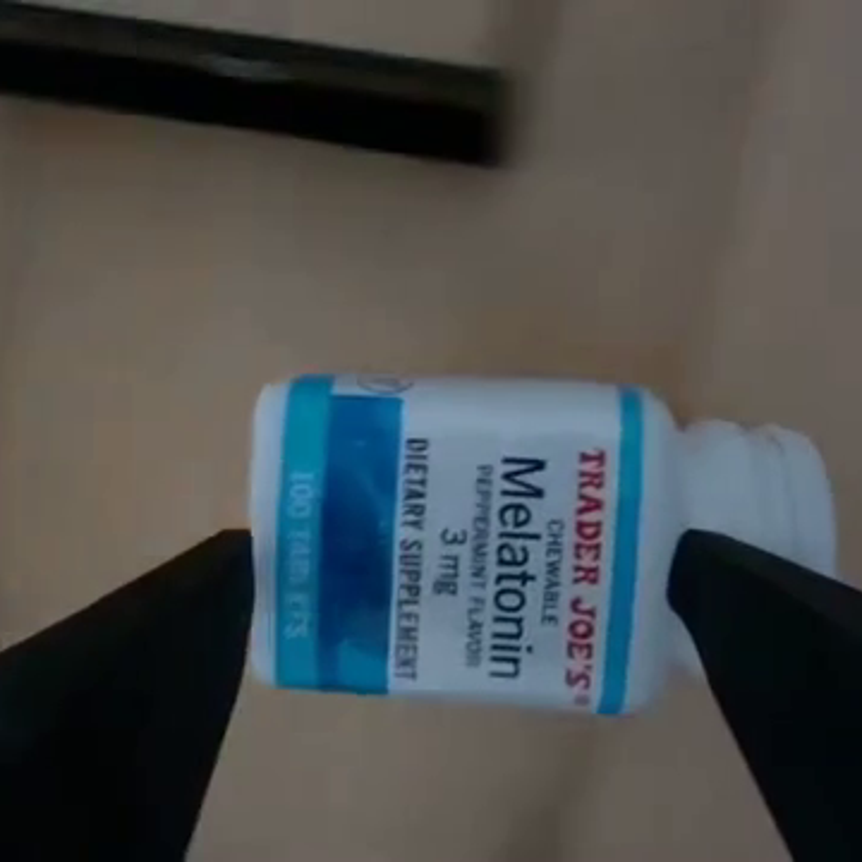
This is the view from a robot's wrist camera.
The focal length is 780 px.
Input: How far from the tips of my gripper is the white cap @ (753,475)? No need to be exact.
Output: 4cm, roughly.
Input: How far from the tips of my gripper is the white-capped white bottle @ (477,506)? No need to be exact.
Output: 1cm, roughly.
